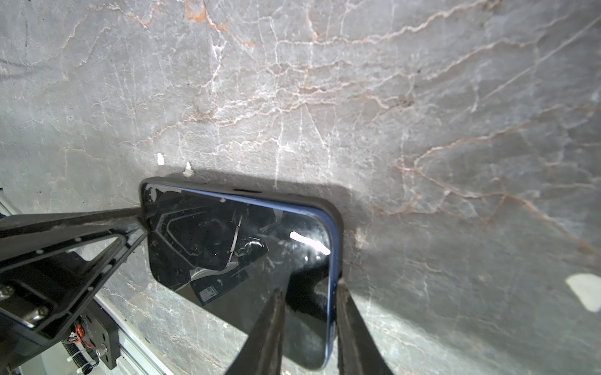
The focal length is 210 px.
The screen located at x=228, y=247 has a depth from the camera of 11.7 cm.
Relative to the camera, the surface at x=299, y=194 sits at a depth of 10.8 cm.
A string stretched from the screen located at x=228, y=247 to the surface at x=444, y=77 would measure 12.2 cm.
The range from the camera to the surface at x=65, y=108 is 20.6 cm.
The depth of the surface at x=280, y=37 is 9.7 cm.
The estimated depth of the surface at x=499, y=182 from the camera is 7.3 cm.
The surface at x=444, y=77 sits 7.4 cm from the camera.
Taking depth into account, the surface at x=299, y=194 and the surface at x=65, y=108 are 26.1 cm apart.
